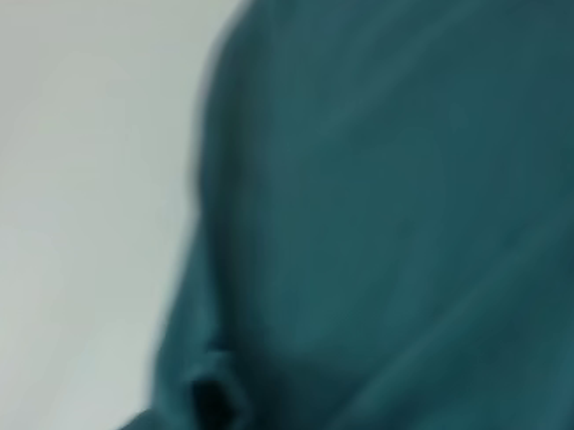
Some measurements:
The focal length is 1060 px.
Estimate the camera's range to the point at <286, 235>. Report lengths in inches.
About 17.4in.
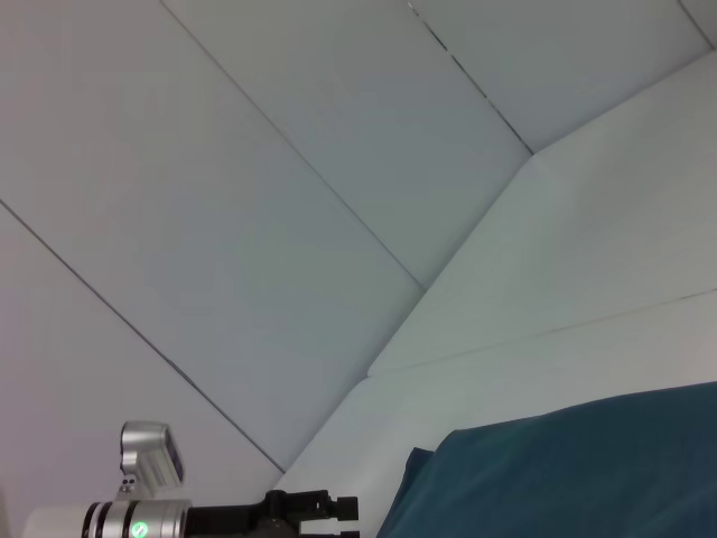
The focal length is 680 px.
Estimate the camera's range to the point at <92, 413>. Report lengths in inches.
About 35.4in.
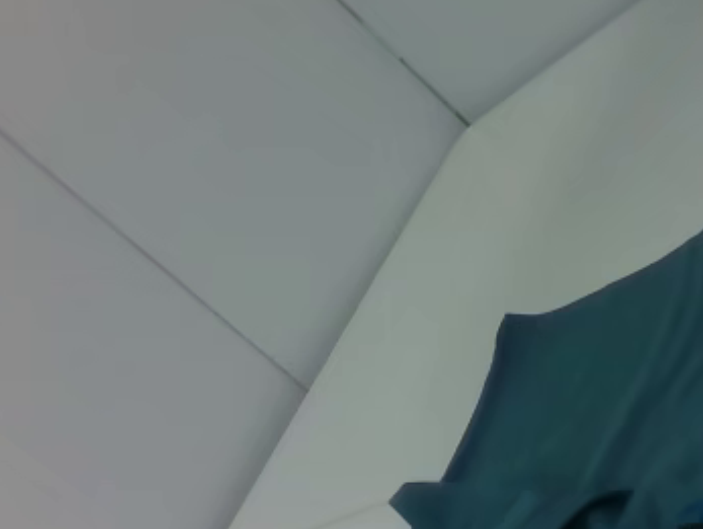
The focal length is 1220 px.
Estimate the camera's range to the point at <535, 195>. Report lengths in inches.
About 40.4in.
